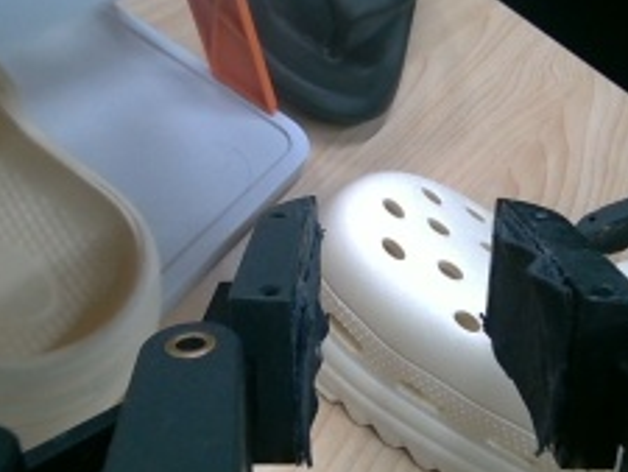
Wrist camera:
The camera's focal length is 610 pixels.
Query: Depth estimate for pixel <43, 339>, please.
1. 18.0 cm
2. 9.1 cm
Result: 1.
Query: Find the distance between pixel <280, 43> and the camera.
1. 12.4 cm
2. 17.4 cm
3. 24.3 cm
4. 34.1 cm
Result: 4.
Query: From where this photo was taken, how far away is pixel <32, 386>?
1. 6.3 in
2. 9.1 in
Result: 1.
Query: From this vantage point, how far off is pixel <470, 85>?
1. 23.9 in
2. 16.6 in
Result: 2.
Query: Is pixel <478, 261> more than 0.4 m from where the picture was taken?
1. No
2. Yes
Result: 1.
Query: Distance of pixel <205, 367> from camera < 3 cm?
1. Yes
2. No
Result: 2.
